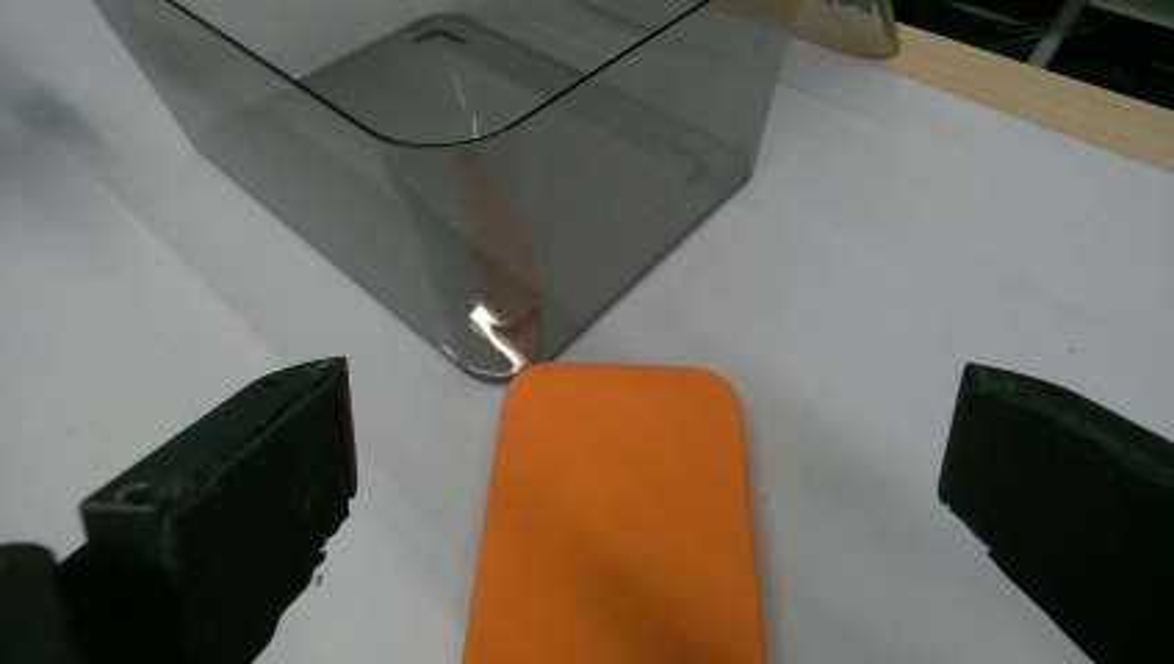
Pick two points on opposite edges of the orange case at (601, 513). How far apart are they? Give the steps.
Physical size ≈ 7.3 cm
Edge pixels: (488, 513), (748, 513)
Size in pixels = 748 - 488 = 260 px
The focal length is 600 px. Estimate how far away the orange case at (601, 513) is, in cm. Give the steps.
Distance from the camera = focal length × physical size / size in pixels = 600 × 7.3 / 260 = 16.8 cm
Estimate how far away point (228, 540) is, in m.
0.06
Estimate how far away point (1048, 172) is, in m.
0.26
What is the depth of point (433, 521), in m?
0.18
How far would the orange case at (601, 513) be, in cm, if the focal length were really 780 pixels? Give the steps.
Distance from the camera = focal length × physical size / size in pixels = 780 × 7.3 / 260 = 21.9 cm
